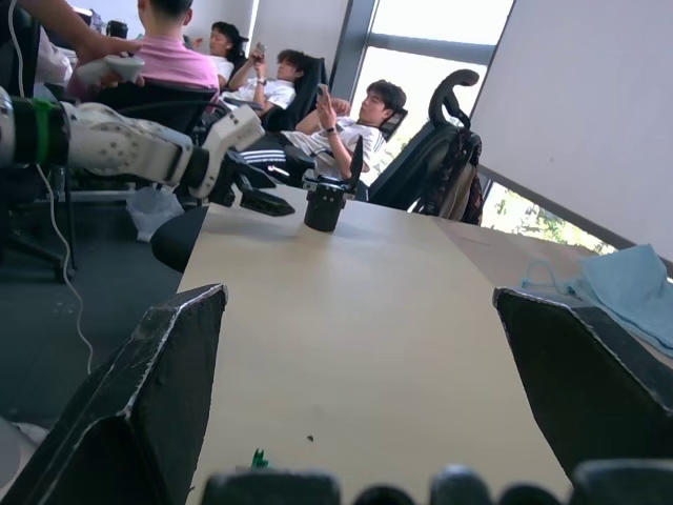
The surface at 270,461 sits 23.0 cm from the camera.
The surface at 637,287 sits 56.7 cm from the camera.
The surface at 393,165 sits 108.5 cm from the camera.
